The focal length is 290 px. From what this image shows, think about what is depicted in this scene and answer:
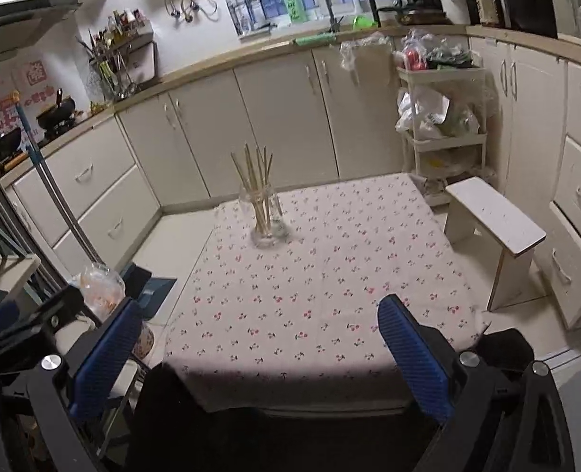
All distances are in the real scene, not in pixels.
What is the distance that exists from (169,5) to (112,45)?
1.498 ft

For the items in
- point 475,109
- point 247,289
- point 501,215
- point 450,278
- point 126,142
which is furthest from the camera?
point 126,142

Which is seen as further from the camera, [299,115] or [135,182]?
[135,182]

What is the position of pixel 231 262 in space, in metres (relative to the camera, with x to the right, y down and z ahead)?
(-0.118, 0.053, 0.579)

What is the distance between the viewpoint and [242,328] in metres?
0.445

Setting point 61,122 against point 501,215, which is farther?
point 61,122

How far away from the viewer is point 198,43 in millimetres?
1478

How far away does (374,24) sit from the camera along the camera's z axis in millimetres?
1021

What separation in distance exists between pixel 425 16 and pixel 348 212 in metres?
0.995

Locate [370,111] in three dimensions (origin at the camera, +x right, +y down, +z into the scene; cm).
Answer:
(35.9, -53.5, 116.2)

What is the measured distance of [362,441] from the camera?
19.79 inches

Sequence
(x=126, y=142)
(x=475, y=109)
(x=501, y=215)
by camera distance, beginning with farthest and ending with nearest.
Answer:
(x=126, y=142) > (x=475, y=109) > (x=501, y=215)

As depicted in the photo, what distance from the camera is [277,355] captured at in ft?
1.291

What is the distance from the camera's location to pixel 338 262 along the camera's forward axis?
1.697 feet

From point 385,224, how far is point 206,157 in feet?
3.733

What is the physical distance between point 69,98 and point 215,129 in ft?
2.951

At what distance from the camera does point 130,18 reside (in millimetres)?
1257

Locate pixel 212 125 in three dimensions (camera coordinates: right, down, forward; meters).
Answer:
(-0.373, -0.539, 1.314)

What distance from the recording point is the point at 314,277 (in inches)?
19.86

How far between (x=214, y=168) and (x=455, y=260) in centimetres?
129.9

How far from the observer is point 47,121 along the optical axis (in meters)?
1.048

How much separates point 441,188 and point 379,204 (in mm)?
657
